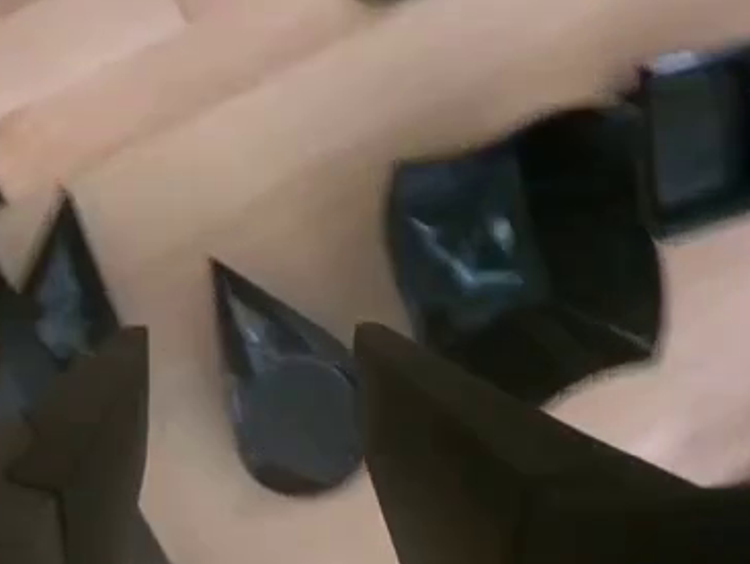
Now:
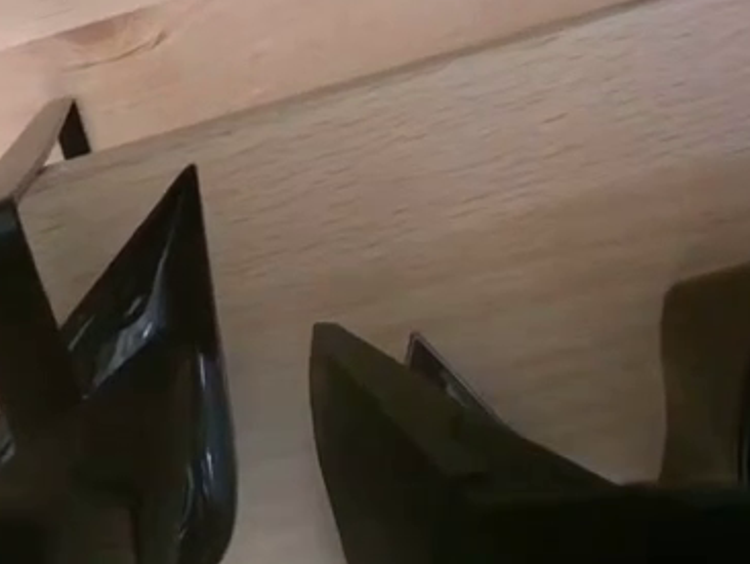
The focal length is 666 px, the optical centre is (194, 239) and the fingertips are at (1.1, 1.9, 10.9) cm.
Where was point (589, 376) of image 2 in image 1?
[348, 267]
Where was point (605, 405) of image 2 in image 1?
[359, 287]
